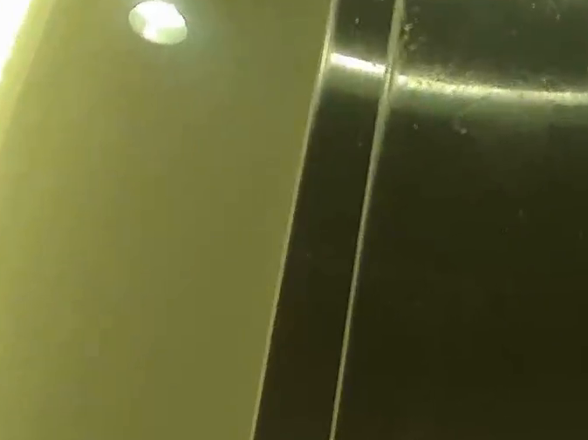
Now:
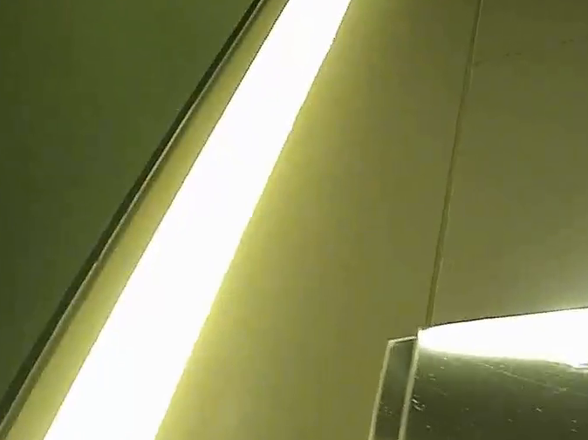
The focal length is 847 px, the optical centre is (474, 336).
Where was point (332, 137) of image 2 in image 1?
out of view
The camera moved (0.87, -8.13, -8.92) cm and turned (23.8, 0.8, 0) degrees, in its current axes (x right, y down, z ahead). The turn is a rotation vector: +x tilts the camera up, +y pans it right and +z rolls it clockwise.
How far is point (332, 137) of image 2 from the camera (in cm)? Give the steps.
Match in image 1: out of view, so can't triangulate
Depth ≈ 59.5 cm
